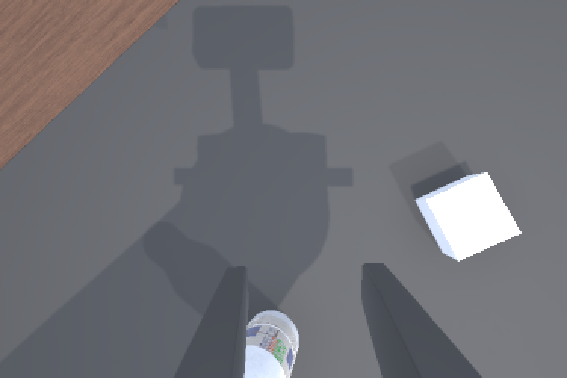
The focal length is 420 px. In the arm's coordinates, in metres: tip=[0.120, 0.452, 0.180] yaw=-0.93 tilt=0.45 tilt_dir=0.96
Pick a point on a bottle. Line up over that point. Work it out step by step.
Bottle: pixel (268, 368)
Going straight down, the gripper lands at: (328, 225)
Offset right in the image ~ -0.036 m
Offset up in the image ~ -0.075 m
Image right, in the arm's axes = (cos(yaw), sin(yaw)) = (cos(-0.93), sin(-0.93)) = (0.598, -0.802)
Image up, in the arm's axes = (-sin(yaw), cos(yaw)) = (0.802, 0.598)
Move = offset right * image right + offset up * image up = -0.036 * (0.598, -0.802) + (-0.075) * (0.802, 0.598) = (-0.082, -0.016) m
New position = tip + move = (0.120, 0.452) + (-0.082, -0.016) = (0.038, 0.436) m
Length of the move = sqrt((-0.082)**2 + (-0.016)**2) = 0.084 m
Already lined up (within 0.02 m)? 0.084 >= 0.02, so no
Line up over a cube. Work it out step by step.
Cube: pixel (467, 216)
Going straight down, the gripper lands at: (328, 225)
Offset right in the image ~ 0.098 m
Offset up in the image ~ 0.006 m
Image right, in the arm's axes = (cos(yaw), sin(yaw)) = (cos(-0.93), sin(-0.93)) = (0.598, -0.802)
Image up, in the arm's axes = (-sin(yaw), cos(yaw)) = (0.802, 0.598)
Move = offset right * image right + offset up * image up = 0.098 * (0.598, -0.802) + 0.006 * (0.802, 0.598) = (0.063, -0.075) m
New position = tip + move = (0.120, 0.452) + (0.063, -0.075) = (0.183, 0.377) m
Length of the move = sqrt(0.063**2 + (-0.075)**2) = 0.098 m
Already lined up (within 0.02 m)? 0.098 >= 0.02, so no
